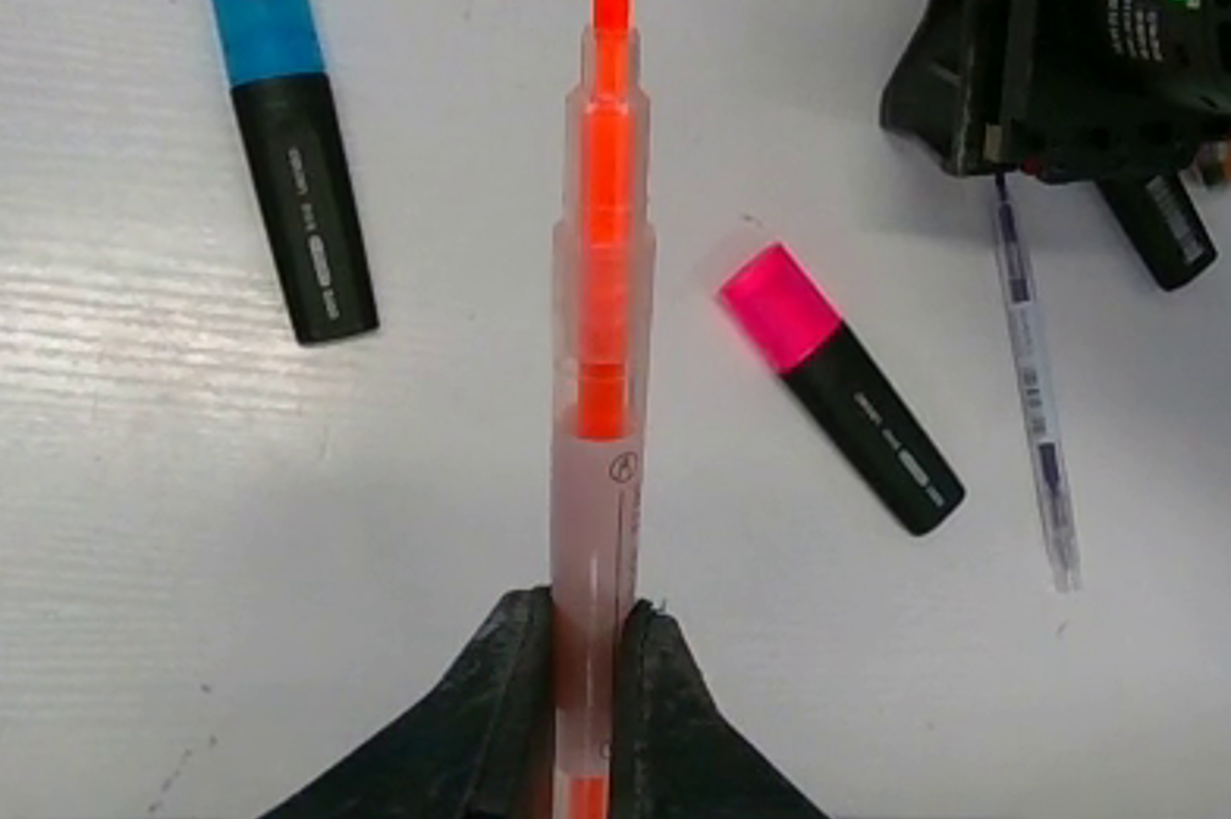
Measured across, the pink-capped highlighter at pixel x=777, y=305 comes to twenty-five millimetres.
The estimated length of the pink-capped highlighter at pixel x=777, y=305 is one hundred five millimetres.
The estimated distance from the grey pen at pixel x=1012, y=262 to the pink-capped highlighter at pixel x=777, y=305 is ninety-two millimetres.
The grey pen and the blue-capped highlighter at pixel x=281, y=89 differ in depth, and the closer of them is the blue-capped highlighter.
